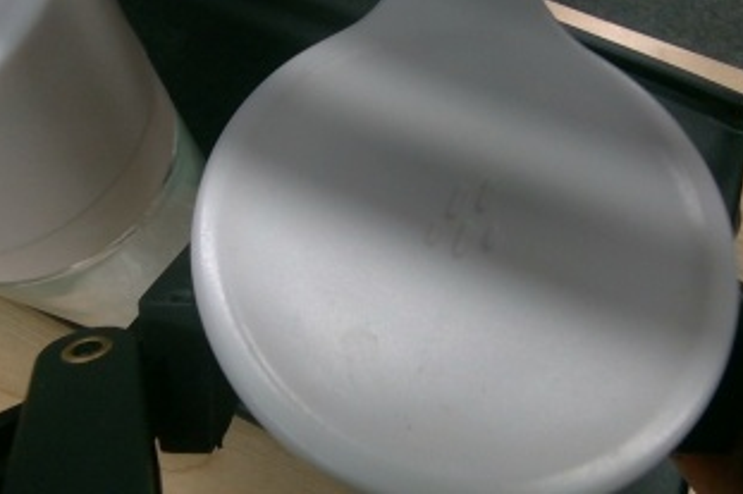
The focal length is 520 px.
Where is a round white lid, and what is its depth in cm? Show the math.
Pixel: (464, 273)
Edges: (274, 78), (659, 462)
Apparent span = sqrt((659 - 274)^2 + (462 - 78)^2) = 544 px
Actual span: about 7.2 cm
Distance from the camera = focal length * actual span / apparent span = 520 * 7.2 / 544 = 6.9 cm
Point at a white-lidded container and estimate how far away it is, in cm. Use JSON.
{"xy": [32, 139], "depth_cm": 7.4}
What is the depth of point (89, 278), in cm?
10.9
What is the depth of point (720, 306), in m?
0.066
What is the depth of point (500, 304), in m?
0.066
